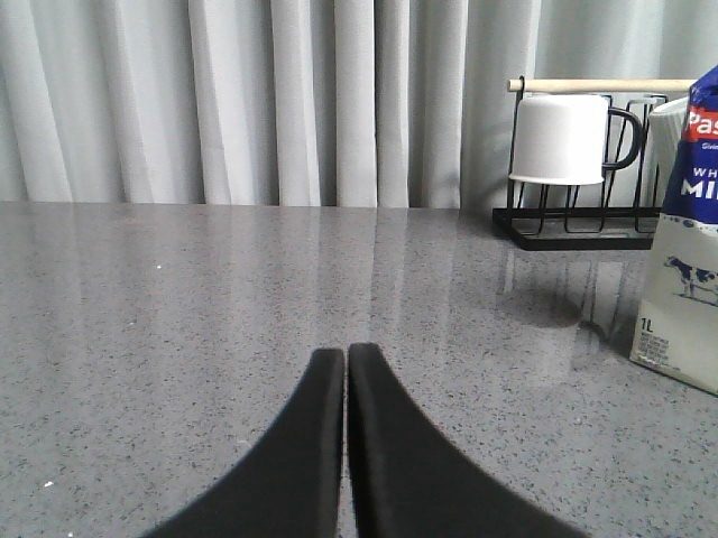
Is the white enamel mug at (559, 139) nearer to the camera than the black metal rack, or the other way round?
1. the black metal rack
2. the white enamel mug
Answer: 2
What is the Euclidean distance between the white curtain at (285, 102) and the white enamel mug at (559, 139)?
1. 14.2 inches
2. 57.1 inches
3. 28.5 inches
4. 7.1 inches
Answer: 1
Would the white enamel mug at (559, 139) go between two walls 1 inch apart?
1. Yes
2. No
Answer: 2
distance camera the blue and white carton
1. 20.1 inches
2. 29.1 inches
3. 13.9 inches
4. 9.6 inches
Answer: 3
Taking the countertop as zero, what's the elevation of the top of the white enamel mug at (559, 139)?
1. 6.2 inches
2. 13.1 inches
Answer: 1
